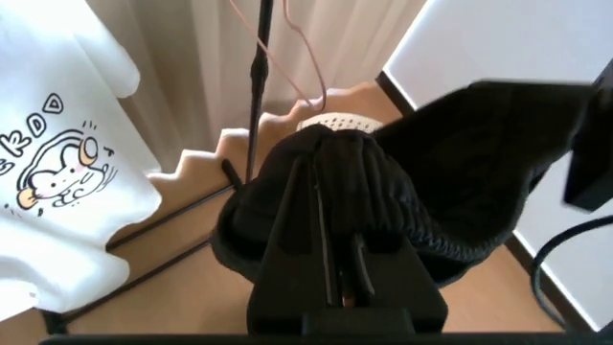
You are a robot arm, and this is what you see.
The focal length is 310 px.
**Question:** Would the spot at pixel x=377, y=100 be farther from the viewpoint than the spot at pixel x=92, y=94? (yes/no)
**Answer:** yes

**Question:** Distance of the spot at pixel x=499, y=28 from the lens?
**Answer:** 1.12 m.

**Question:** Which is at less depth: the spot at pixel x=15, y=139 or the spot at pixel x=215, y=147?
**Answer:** The spot at pixel x=15, y=139 is the nearer one.

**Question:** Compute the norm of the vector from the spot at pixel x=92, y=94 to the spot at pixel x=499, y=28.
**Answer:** Roughly 1.28 m in a straight line.

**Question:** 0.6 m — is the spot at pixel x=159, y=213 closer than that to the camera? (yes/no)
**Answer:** no

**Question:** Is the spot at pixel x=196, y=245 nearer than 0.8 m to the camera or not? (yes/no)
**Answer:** no

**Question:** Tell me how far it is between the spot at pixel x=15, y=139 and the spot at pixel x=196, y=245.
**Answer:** That's roughly 0.85 m.

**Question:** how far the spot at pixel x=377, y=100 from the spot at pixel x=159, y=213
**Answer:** Approximately 1.22 m.

